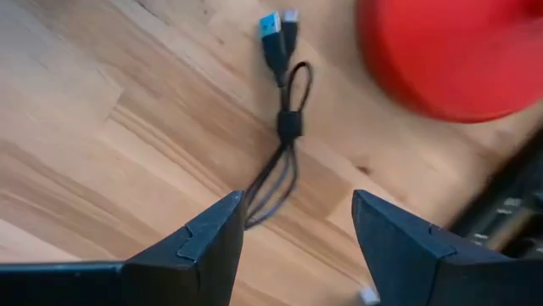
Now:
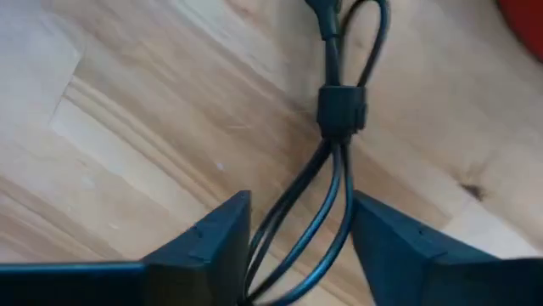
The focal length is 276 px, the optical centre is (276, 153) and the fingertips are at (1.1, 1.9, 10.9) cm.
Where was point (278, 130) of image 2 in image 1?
[251, 136]
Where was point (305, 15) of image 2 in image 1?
[266, 72]
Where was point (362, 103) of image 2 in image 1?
[301, 121]
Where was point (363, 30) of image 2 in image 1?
[300, 81]
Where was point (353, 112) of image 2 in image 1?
[297, 127]
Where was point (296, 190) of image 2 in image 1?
[263, 172]
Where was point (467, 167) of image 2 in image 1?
[359, 156]
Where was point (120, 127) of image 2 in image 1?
[147, 136]
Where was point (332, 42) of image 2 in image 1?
[284, 88]
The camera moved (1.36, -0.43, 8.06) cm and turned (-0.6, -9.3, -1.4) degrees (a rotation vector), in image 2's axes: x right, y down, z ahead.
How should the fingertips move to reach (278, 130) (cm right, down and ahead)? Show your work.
In image 1: (251, 136)
Lens distortion: small
With the camera's turn undone = (251, 136) rotated by (0.6, 9.3, 1.4) degrees = (296, 133)
Shift in x = 296 - 278 = 18 px
Pixels from centre = 296 - 276 = 20 px
Depth = (focal length × move right - pixels from centre × move ahead) / shift = (276 × 1.36 - 20 × 8.06) / 18 = (375.36 - 161.2) / 18 = 214.16 / 18 = 11.9 cm
Right of the camera = (x - centre x) × depth / focal length = (278 - 276) × 11.9 / 276 = 0.1 cm
Down from the camera = (y - centre y) × depth / focal length = (130 - 153) × 11.9 / 276 = -1.0 cm
From the fingertips = (right, down, depth) - fingertips = (0.1, -1.0, 11.9) - (1.1, 1.9, 10.9) = (-1.0, -2.9, 1.0) cm
Would the fingertips close on that exact spot? no
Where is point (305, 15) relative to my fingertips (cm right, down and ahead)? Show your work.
In image 1: (266, 72)
Lens distortion: small
With the camera's turn undone = (266, 72) rotated by (0.6, 9.3, 1.4) degrees = (313, 69)
Shift in y = 69 - 15 = 54 px
Pixels from centre = 69 - 153 = -84 px
Depth = (focal length × move down - pixels from centre × move ahead) / shift = (276 × (-0.43) - (-84) × 8.06) / 54 = (-118.68 - (-677.04)) / 54 = 558.36 / 54 = 10.3 cm
Right of the camera = (x - centre x) × depth / focal length = (305 - 276) × 10.3 / 276 = 1.1 cm
Down from the camera = (y - centre y) × depth / focal length = (15 - 153) × 10.3 / 276 = -5.2 cm
From the fingertips = (right, down, depth) - fingertips = (1.1, -5.2, 10.3) - (1.1, 1.9, 10.9) = (0.0, -7.1, -0.6) cm
Would the fingertips close on that exact spot? no
